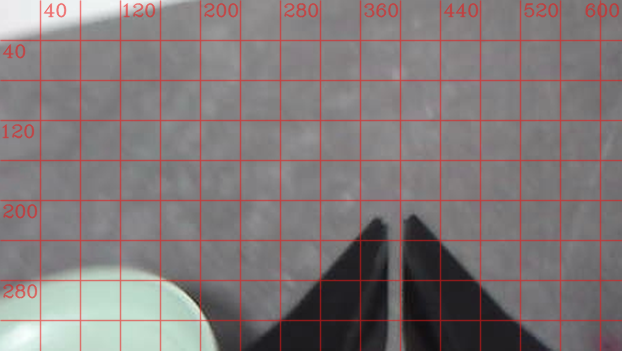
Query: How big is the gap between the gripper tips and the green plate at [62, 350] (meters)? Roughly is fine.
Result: 0.28
